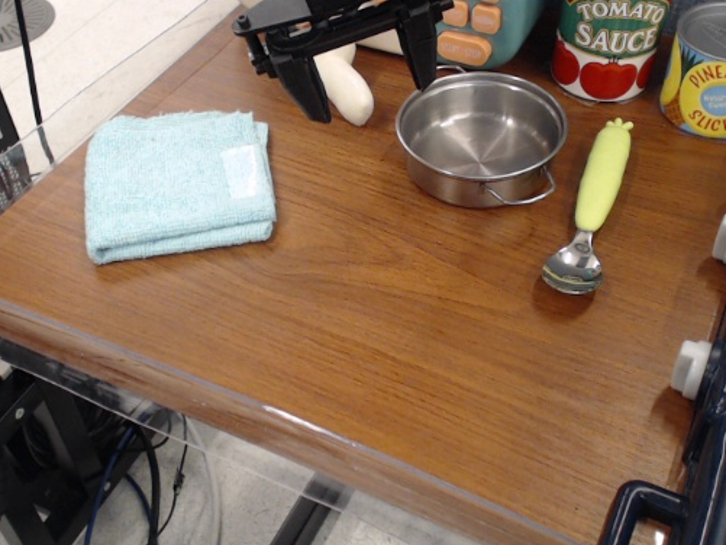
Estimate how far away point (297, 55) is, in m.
0.41
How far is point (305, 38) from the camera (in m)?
0.42
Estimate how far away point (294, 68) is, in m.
0.42
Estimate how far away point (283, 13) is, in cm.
40.4
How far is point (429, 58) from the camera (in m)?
0.43
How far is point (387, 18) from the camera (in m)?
0.42
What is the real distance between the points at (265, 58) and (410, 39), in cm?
7.0
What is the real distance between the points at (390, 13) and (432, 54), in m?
0.03
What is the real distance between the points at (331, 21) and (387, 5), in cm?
2.8
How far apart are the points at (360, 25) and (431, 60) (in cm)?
4.0
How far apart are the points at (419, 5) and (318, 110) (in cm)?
7.5
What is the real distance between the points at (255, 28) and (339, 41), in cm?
4.2
